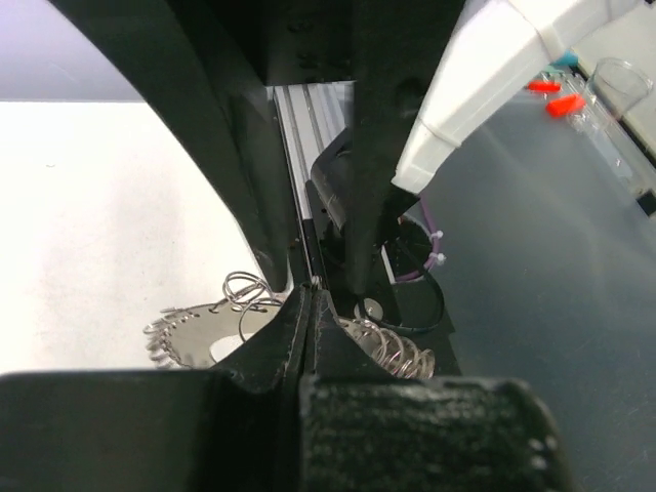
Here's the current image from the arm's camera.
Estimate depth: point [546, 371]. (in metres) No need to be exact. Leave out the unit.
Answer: 0.42
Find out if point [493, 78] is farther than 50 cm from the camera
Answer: no
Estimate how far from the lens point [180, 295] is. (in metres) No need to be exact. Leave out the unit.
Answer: 0.39
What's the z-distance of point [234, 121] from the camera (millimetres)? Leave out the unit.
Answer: 98
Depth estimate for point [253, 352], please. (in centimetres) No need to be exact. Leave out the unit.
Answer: 9
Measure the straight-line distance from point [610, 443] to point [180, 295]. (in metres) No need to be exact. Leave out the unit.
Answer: 0.44
